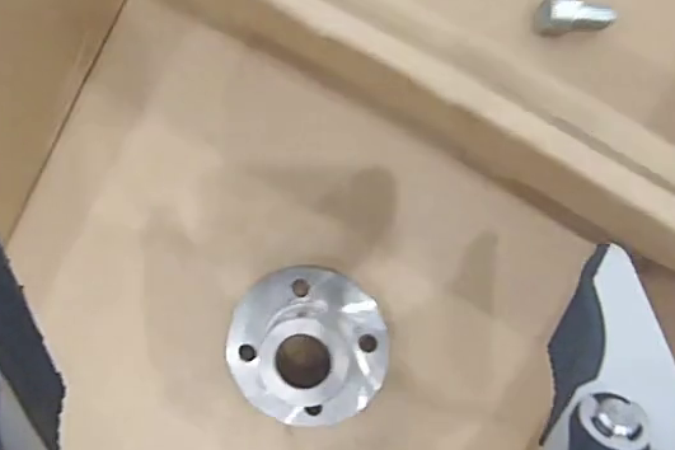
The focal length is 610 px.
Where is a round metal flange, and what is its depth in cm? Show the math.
Location: (309, 341)
Edge pixels: (226, 345), (388, 345)
Size in the image = 388 - 226 = 162 px
Physical size: about 5.7 cm
Distance from the camera = focal length * physical size / size in the image = 610 * 5.7 / 162 = 21.5 cm
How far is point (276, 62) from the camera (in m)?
0.209
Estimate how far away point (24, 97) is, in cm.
19.9
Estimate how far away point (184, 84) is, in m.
0.214
